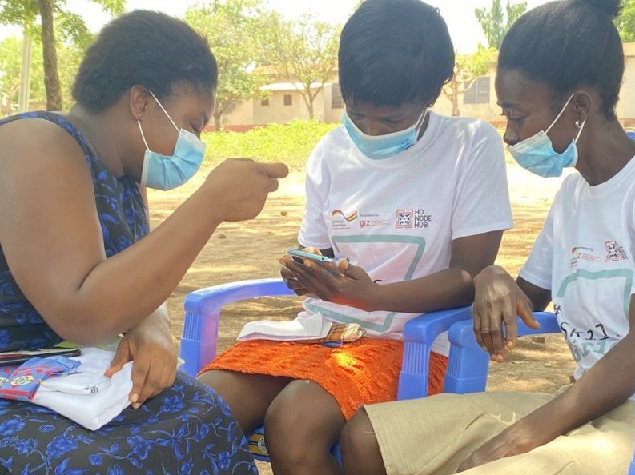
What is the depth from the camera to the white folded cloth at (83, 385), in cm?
185.6
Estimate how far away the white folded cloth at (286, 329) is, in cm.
271.5
